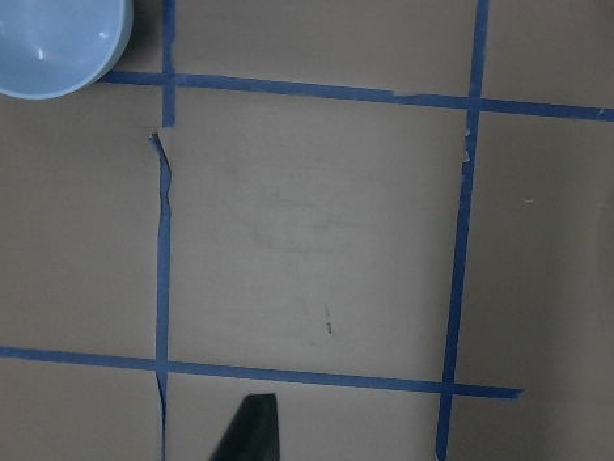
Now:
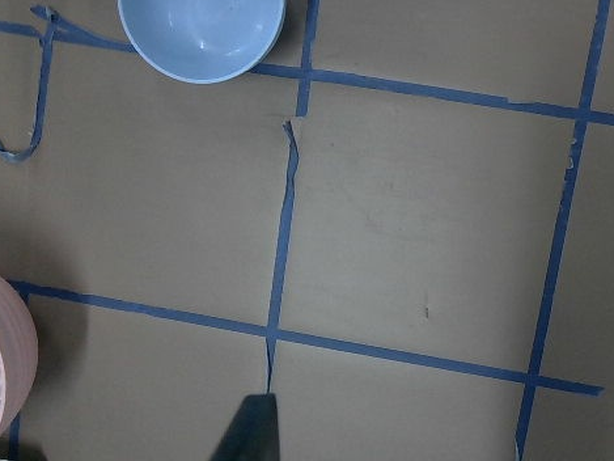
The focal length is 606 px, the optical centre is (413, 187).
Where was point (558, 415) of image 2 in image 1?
[477, 422]
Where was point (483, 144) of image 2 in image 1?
[372, 143]
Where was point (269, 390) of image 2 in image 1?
[164, 429]
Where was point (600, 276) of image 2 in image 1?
[507, 273]
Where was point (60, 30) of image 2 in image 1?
out of view
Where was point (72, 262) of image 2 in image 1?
out of view
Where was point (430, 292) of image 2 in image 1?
[330, 307]
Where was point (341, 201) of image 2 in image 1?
[222, 216]
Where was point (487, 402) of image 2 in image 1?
[402, 417]
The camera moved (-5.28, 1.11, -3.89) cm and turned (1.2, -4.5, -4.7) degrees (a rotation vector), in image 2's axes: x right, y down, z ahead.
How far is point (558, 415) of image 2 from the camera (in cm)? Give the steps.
In image 1: (477, 422)
Lens distortion: small
With the camera's turn undone = (477, 422) rotated by (-1.2, 4.5, 4.7) degrees = (506, 446)
Disparity in x = 506 − 558 = -52 px
Pixels from centre = 506 − 413 = 93 px
Depth = (focal length × move right − pixels from centre × move ahead) / disparity = (606 × (-5.28) − 93 × (-3.89)) / (-52) = (-3199.68 − (-361.77)) / (-52) = -2837.91 / (-52) = 54.6 cm
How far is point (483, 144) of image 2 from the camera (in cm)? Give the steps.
In image 1: (372, 143)
Lens distortion: small
With the camera's turn undone = (372, 143) rotated by (-1.2, 4.5, 4.7) degrees = (423, 155)
Disparity in x = 423 − 483 = -60 px
Pixels from centre = 423 − 413 = 10 px
Depth = (focal length × move right − pixels from centre × move ahead) / disparity = (606 × (-5.28) − 10 × (-3.89)) / (-60) = (-3199.68 − (-38.9)) / (-60) = -3160.78 / (-60) = 52.7 cm
